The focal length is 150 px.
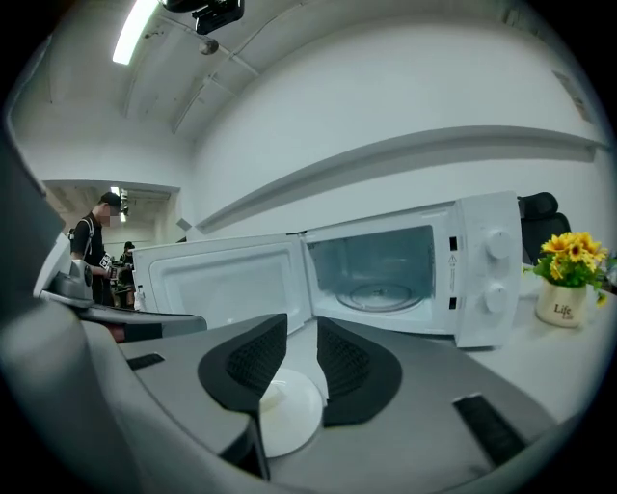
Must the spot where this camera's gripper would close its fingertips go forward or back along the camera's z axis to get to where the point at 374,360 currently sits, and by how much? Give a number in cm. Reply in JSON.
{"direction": "back", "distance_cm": 6.0}

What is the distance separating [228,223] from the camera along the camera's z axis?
5.383ft

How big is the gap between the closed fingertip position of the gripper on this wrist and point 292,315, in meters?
0.267

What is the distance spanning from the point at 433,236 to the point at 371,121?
0.878 metres

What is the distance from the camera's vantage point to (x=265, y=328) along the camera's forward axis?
8.0 centimetres

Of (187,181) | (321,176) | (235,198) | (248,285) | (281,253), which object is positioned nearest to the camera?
(248,285)

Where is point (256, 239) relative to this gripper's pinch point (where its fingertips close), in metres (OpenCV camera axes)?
(-0.097, -0.066, 0.192)

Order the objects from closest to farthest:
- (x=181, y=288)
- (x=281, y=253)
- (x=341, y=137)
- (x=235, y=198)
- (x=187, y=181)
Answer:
(x=181, y=288) → (x=281, y=253) → (x=341, y=137) → (x=235, y=198) → (x=187, y=181)

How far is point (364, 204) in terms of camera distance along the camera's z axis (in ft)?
2.896

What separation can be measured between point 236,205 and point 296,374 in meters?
1.585

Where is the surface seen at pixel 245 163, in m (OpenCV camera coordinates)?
(-0.577, -0.783, 1.221)

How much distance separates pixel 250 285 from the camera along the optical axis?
0.294 m

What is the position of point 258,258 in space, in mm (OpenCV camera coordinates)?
(-103, 27, 308)

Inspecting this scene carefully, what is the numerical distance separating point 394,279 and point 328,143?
86.8cm

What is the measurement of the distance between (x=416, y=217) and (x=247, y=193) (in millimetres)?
1318

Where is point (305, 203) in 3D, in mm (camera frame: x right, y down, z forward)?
(-7, -329, 1096)

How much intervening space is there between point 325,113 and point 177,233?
2.815 metres

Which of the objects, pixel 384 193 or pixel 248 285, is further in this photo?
pixel 384 193

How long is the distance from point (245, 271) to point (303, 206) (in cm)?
89.9

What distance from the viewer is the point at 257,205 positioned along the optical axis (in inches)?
53.16

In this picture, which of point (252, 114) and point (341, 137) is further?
point (252, 114)

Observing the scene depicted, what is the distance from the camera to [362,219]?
0.913 feet

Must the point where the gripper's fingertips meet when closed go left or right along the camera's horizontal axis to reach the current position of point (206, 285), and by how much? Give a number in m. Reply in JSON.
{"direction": "left", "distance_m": 0.176}

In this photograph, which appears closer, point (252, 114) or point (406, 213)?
point (406, 213)

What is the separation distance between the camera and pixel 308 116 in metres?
0.856

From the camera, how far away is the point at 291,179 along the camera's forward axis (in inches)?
41.79

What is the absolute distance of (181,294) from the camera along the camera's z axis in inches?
7.82
